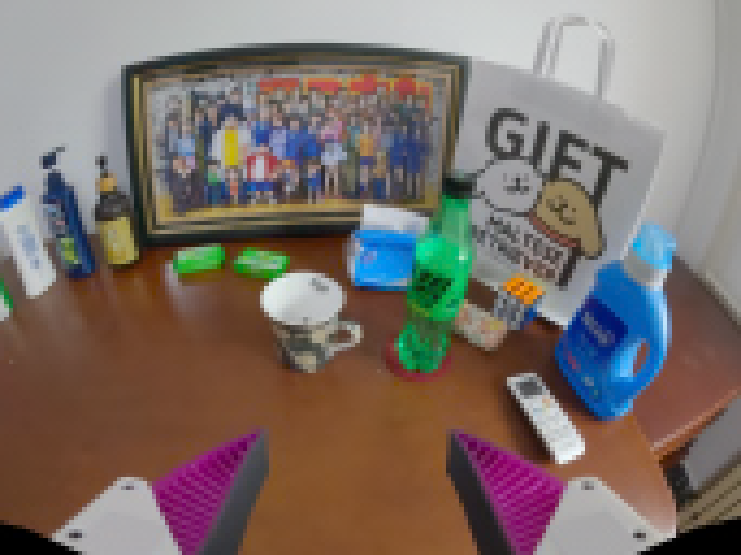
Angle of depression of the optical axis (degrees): 36 deg
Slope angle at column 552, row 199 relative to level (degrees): 90 deg
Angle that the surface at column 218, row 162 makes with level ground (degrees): 79 deg
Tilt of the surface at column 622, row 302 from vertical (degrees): 2 deg
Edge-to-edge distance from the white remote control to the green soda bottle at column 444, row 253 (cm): 9.2 centimetres
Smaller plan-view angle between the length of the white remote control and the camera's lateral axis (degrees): 75 deg
